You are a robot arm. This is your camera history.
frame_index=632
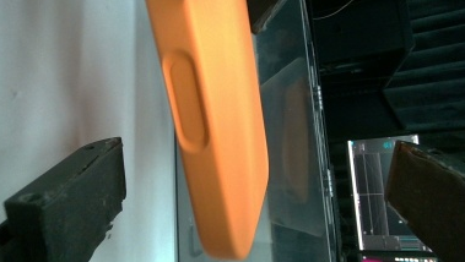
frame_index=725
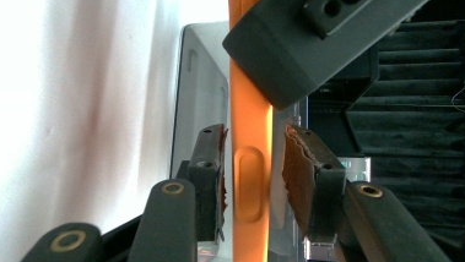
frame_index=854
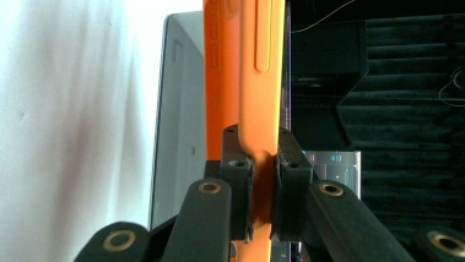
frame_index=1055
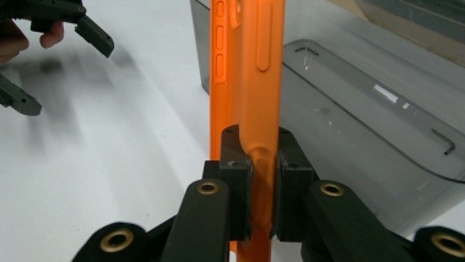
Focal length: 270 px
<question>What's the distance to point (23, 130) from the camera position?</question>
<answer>25.2 cm.</answer>
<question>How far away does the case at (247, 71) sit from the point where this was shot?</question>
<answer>7.3 cm.</answer>
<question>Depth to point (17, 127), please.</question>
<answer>25.3 cm.</answer>
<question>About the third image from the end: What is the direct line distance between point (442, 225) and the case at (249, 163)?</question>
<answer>252.6 cm.</answer>
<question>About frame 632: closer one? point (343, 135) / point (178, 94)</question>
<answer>Point (178, 94).</answer>
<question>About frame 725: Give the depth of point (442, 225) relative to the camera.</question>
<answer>197.3 cm.</answer>
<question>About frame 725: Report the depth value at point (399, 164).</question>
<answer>203.3 cm.</answer>
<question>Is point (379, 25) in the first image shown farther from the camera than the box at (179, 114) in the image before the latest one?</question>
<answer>Yes.</answer>
